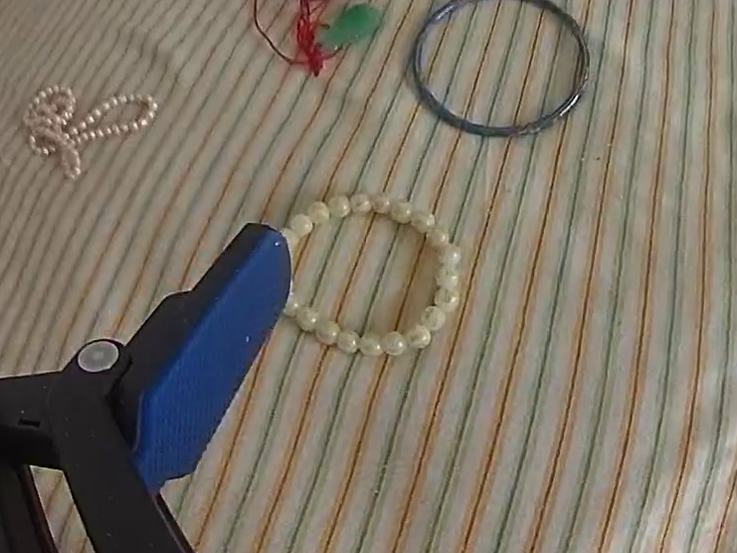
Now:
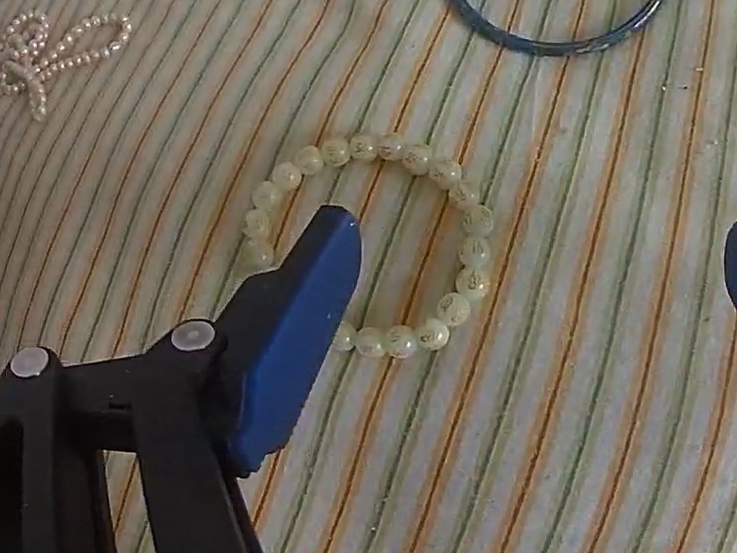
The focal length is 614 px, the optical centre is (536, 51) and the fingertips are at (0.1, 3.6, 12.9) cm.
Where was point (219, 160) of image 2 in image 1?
[242, 213]
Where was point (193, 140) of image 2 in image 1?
[219, 198]
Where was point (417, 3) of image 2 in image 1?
[395, 96]
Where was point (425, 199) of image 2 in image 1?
[408, 240]
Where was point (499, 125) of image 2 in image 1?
[461, 187]
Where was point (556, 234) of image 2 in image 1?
[506, 263]
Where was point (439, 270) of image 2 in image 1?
[421, 290]
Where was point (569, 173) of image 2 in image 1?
[514, 220]
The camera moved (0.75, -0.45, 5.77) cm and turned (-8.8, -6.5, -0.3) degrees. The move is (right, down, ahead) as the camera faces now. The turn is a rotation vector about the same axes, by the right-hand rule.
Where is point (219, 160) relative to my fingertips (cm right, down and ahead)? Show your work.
Match in image 1: (242, 213)
Lens distortion: large, but it mostly cancels out here
Without the rotation = (242, 213) rotated by (8.8, 6.5, 0.3) degrees = (330, 109)
Disparity in x = 330 - 219 = 111 px
Pixels from centre = 330 - 536 = -206 px
Depth = (focal length · move right - pixels from centre · move ahead) / disparity = (614 · 0.75 - (-206) · 5.77) / 111 = (460.5 - (-1188.62)) / 111 = 1649.12 / 111 = 14.9 cm
Right of the camera ≈ -8.6 cm
Down from the camera ≈ 3.0 cm
From the fingertips = (right, down, depth) - fingertips = (-8.6, 3.0, 14.9) - (0.1, 3.6, 12.9) = (-8.7, -0.6, 2.0) cm
Between the fingers? no
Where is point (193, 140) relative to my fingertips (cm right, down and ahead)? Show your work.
Match in image 1: (219, 198)
Lens distortion: large, but it mostly cancels out here
Without the rotation = (219, 198) rotated by (8.8, 6.5, 0.3) degrees = (308, 95)
Disparity in x = 308 - 193 = 115 px
Pixels from centre = 308 - 536 = -228 px
Depth = (focal length · move right - pixels from centre · move ahead) / disparity = (614 · 0.75 - (-228) · 5.77) / 115 = (460.5 - (-1315.56)) / 115 = 1776.06 / 115 = 15.4 cm
Right of the camera ≈ -9.8 cm
Down from the camera ≈ 2.6 cm
From the fingertips = (right, down, depth) - fingertips = (-9.8, 2.6, 15.4) - (0.1, 3.6, 12.9) = (-9.9, -1.0, 2.5) cm
Between the fingers? no
